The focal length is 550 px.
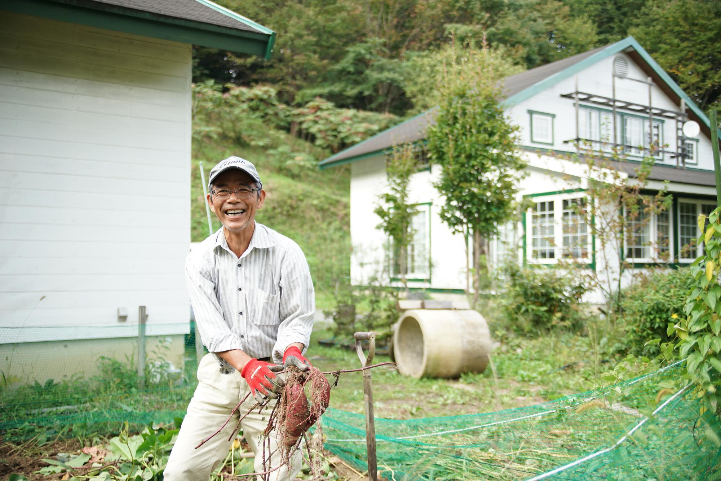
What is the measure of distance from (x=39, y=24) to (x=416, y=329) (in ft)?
19.5

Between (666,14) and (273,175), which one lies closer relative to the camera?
(666,14)

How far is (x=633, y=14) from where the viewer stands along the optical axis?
13.6 metres

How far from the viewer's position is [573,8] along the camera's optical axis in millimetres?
16547

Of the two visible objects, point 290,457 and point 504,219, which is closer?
point 290,457

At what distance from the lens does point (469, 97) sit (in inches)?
370

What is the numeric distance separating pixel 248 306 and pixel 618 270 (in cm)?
988

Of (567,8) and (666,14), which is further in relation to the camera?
(567,8)

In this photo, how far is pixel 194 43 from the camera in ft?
19.4

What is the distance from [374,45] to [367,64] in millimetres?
1214

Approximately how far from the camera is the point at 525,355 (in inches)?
313

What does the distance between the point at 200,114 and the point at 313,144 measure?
6.48 metres

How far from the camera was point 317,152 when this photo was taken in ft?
82.6

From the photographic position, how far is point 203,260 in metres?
2.74

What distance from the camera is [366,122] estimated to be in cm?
2436

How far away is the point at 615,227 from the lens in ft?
27.0

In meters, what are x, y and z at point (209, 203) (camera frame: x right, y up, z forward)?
(-0.80, 0.20, 2.92)

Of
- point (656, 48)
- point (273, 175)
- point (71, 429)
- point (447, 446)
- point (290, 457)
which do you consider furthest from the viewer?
point (273, 175)

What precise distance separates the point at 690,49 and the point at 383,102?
17801 millimetres

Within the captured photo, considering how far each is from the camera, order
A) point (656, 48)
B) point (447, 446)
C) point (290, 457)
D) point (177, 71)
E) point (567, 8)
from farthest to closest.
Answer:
1. point (567, 8)
2. point (656, 48)
3. point (177, 71)
4. point (447, 446)
5. point (290, 457)

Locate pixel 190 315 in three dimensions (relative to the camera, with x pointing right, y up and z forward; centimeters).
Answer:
(-220, -98, 712)

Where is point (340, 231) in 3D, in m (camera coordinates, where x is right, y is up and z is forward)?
(-0.60, 0.27, 16.86)

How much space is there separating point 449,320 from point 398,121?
19194mm
